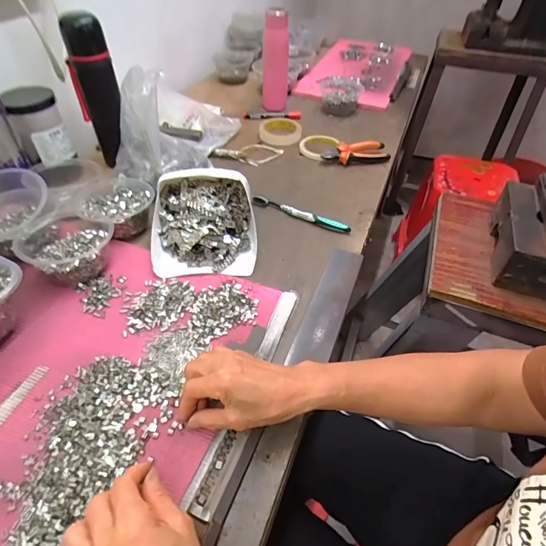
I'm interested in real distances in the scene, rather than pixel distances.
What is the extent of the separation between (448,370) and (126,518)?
0.312 metres

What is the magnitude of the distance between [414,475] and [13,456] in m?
0.494

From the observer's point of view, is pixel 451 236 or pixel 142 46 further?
pixel 142 46

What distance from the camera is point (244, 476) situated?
35.6 centimetres

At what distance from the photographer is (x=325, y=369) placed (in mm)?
374

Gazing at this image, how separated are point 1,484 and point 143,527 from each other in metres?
0.179

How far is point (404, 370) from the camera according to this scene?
38.0 cm

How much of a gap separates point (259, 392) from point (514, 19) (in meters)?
1.681

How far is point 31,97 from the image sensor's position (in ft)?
2.060

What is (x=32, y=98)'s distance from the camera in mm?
629

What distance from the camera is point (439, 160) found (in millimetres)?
1286

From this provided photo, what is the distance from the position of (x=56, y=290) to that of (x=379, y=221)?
1457 mm

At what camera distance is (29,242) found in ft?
1.702

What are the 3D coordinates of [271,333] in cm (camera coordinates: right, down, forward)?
(-0.1, 7.6, 46.4)

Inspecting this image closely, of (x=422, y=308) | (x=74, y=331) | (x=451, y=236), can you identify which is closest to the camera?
(x=74, y=331)

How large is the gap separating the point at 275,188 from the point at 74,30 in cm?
40.6

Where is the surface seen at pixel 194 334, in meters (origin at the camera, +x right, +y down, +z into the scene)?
(-0.097, 0.076, 0.457)

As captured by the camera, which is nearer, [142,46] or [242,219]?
[242,219]

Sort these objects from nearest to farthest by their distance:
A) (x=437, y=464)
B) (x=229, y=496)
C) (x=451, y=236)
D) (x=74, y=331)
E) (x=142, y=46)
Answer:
(x=229, y=496), (x=74, y=331), (x=437, y=464), (x=451, y=236), (x=142, y=46)

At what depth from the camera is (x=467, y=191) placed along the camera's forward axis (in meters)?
1.160

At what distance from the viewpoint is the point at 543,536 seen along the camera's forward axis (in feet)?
0.855

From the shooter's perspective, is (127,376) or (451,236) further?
(451,236)

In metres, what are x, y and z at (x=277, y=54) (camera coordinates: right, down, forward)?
(0.010, -0.523, 0.852)
